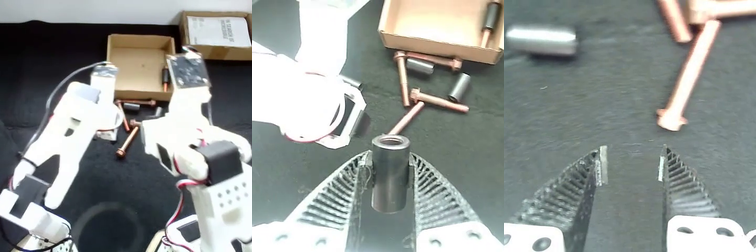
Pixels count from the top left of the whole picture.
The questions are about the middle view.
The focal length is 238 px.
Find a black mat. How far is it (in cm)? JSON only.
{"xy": [500, 158], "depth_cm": 28.7}
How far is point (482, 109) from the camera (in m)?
0.303
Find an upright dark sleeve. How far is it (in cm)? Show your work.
Pixel: (390, 181)
Opposite edges: (391, 135), (391, 213)
Size in pixels = 213 - 135 = 78 px
Real size ≈ 4.1 cm
Depth = focal length * real size / size in pixels = 238 * 4.1 / 78 = 12.5 cm
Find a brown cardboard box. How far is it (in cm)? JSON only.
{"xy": [436, 44], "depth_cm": 29.0}
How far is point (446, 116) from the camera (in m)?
0.310
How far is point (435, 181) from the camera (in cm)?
10.3
